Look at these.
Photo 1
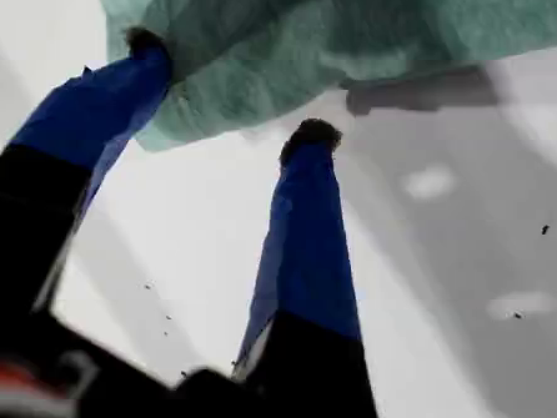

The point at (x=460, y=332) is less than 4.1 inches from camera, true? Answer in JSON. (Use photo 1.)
{"answer": false}

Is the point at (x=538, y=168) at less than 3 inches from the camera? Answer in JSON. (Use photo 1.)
{"answer": false}

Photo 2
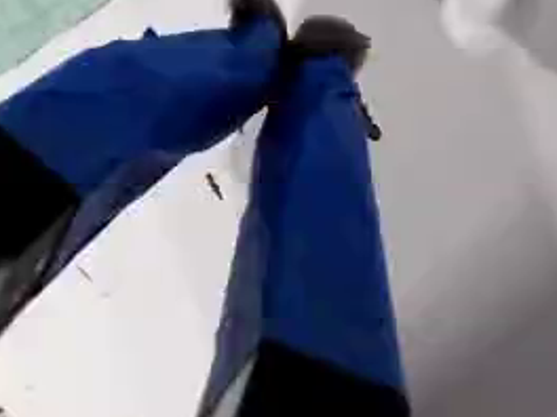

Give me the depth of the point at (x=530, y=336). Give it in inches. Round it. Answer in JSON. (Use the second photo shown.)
{"answer_in": 8}

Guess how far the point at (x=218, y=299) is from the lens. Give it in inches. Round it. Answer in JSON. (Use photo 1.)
{"answer_in": 9}

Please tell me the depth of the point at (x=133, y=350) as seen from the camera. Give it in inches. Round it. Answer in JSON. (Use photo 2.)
{"answer_in": 10}

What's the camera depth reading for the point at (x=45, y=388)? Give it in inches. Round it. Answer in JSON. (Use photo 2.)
{"answer_in": 11}

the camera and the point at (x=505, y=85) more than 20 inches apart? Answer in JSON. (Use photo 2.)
{"answer": false}

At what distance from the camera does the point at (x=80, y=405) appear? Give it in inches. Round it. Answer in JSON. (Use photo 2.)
{"answer_in": 10}

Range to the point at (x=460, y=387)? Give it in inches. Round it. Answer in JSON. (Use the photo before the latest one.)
{"answer_in": 8}

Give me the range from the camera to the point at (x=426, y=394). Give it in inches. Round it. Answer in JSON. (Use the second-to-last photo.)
{"answer_in": 8}

